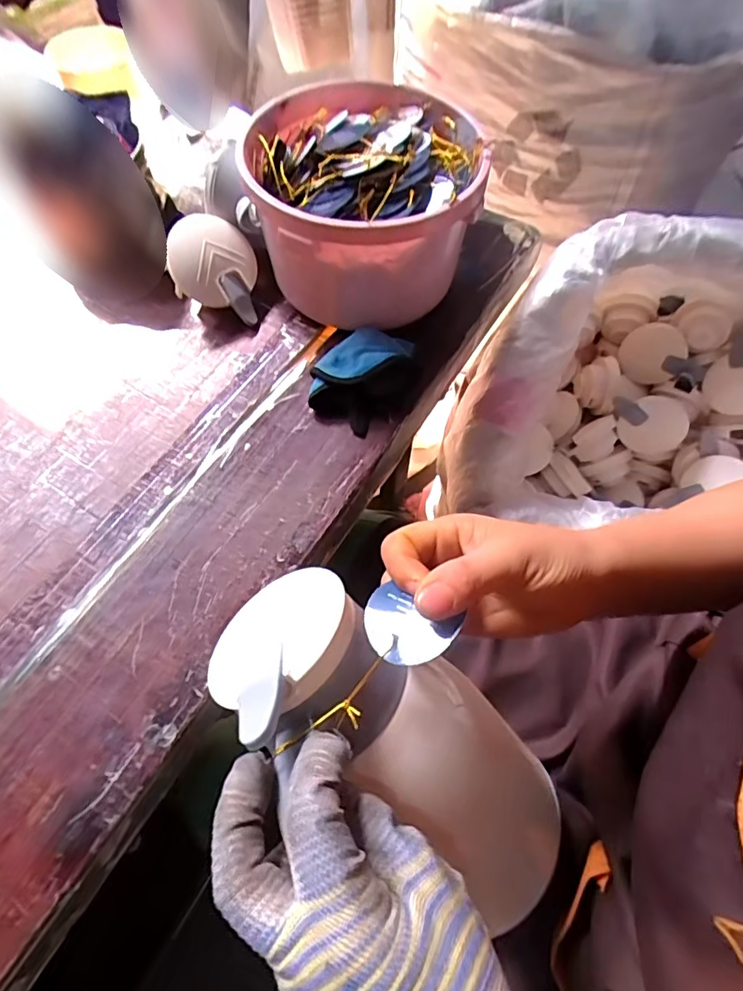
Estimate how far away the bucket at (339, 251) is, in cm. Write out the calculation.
Opposite edges: (237, 166), (490, 166)
Actual size ≈ 25.5 cm
Size in the image = 490 − 237 = 253 px
Focal length ≈ 510 px
Depth = focal length × actual size / size in the image = 510 × 25.5 / 253 = 51.4 cm
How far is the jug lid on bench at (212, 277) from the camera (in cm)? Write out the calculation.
Opposite edges: (180, 219), (255, 326)
Actual size ≈ 13.4 cm
Size in the image = √((255 − 180)² + (326 − 219)²) = 131 px
Depth = focal length × actual size / size in the image = 510 × 13.4 / 131 = 52.2 cm
